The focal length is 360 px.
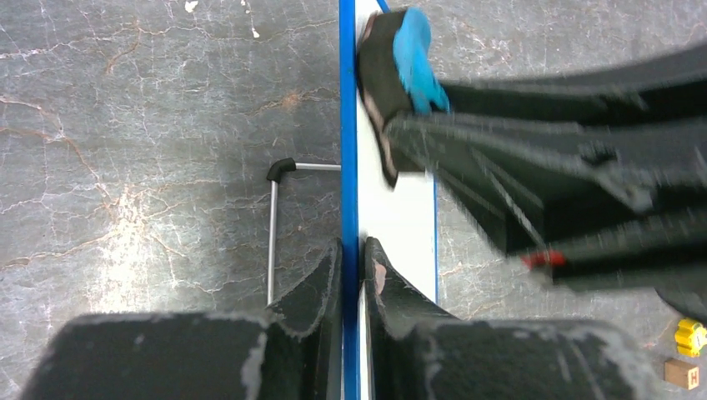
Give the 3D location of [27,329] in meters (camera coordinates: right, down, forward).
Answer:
(-0.206, 0.080, 0.222)

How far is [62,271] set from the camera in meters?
0.23

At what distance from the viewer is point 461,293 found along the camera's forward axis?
373mm

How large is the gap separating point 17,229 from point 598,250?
31.0cm

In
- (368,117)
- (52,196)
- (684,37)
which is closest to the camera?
(368,117)

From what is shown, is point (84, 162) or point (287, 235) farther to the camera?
point (287, 235)

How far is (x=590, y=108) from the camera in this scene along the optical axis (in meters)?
0.13

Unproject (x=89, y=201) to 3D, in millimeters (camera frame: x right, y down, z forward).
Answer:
(-178, 0, 235)

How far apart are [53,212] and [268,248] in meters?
0.14

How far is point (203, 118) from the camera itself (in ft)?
0.87

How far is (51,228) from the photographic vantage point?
0.744ft

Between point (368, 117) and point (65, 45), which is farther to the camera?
point (65, 45)

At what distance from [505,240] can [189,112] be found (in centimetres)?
23.0

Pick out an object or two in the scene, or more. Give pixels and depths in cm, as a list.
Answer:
- wooden block (682,372): 53.7 cm

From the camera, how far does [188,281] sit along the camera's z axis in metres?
0.26

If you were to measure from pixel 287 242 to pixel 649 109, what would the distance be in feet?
0.79

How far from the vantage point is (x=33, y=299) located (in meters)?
0.22

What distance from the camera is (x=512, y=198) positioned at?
143mm
